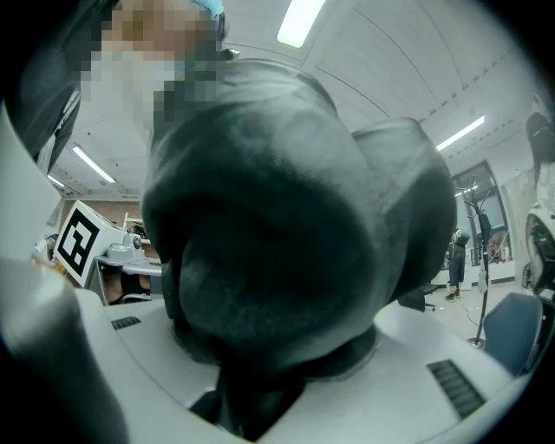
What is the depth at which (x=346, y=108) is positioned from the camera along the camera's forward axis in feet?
4.22

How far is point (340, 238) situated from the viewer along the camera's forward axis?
0.288 ft

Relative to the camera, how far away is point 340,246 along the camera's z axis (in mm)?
88

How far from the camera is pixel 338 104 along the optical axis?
1.25 m
